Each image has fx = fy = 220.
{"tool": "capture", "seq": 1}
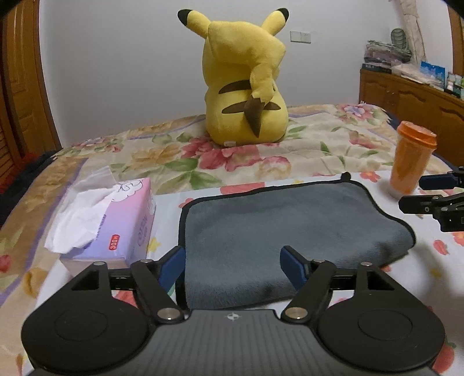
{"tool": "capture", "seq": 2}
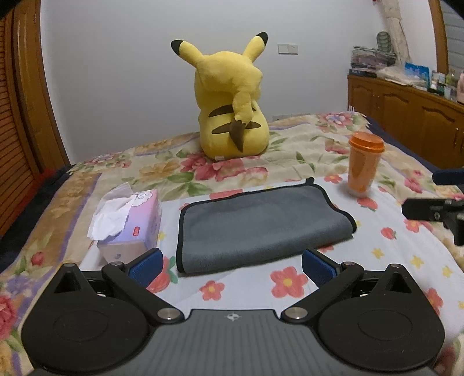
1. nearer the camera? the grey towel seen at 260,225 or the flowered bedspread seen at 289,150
the grey towel
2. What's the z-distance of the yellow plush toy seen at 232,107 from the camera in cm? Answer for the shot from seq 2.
about 61.0 centimeters
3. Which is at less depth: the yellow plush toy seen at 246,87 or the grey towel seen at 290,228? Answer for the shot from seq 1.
the grey towel
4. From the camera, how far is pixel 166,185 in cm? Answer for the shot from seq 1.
about 42.8 centimeters
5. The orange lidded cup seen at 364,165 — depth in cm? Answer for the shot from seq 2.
about 38.2 centimeters
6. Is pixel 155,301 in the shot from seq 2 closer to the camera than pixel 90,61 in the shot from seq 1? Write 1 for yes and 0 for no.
1
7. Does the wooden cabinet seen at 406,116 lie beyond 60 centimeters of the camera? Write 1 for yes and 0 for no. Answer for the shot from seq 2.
1
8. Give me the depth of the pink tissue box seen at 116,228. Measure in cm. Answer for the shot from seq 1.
about 20.8 centimeters
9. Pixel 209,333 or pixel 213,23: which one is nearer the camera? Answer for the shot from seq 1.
pixel 209,333
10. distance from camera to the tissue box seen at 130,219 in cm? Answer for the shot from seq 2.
about 33.4 centimeters
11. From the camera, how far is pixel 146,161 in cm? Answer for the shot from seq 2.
about 76.6 centimeters
